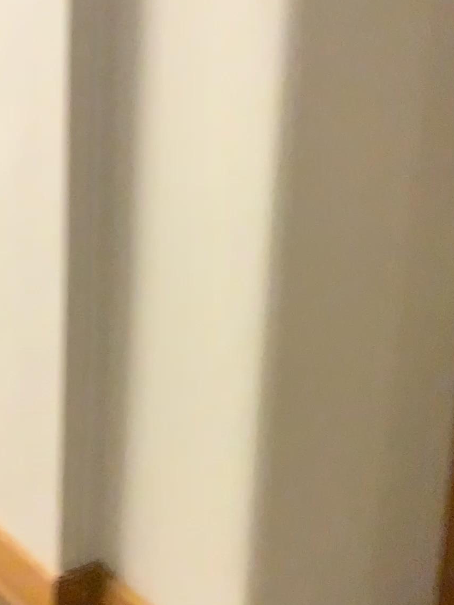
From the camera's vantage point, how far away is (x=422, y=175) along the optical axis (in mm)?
1957

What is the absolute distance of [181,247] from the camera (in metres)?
1.95

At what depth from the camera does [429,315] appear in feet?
6.76

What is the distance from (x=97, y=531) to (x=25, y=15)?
4.50 feet

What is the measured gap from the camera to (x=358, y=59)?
1.81 meters

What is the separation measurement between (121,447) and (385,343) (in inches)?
29.0

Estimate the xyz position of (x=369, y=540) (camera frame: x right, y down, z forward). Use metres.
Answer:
(0.36, 0.60, 2.12)

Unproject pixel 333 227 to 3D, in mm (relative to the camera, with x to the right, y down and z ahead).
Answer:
(236, -166, 1867)

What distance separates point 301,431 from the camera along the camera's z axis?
1.94 metres

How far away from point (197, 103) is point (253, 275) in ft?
1.31

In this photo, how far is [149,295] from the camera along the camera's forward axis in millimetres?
2064

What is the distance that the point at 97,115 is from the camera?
2176mm

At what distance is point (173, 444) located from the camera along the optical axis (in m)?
2.04

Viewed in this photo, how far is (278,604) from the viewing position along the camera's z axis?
2016mm

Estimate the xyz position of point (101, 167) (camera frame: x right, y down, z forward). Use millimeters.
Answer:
(-319, -345, 2200)
